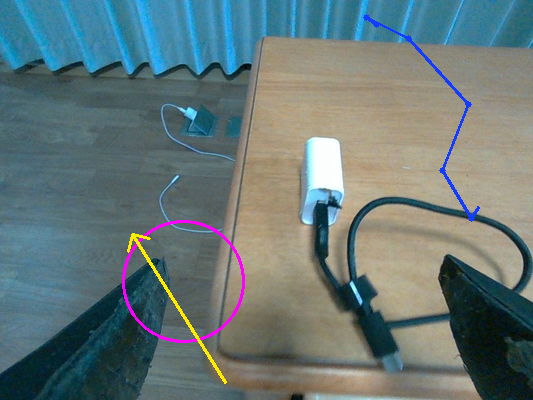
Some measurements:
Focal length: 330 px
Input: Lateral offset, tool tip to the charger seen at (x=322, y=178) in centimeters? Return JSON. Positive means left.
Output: {"left_cm": -2.7}
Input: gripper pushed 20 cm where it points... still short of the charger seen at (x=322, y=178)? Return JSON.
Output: {"answer": false}
